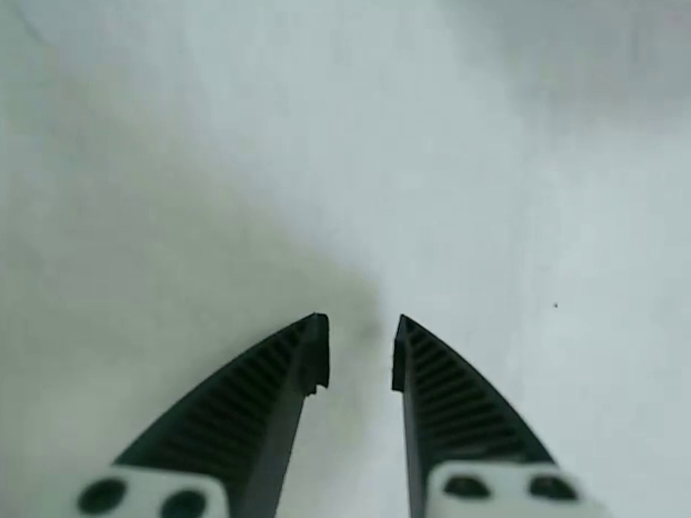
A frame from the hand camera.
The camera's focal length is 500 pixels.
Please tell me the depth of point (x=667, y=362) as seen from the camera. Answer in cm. Around 14.0 cm
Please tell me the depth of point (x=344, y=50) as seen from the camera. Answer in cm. Around 12.8 cm
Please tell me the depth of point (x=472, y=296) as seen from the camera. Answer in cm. Around 13.6 cm
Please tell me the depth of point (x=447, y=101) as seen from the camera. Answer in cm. Around 13.1 cm
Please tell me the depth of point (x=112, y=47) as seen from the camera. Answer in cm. Around 12.6 cm
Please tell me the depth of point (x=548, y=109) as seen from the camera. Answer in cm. Around 13.2 cm
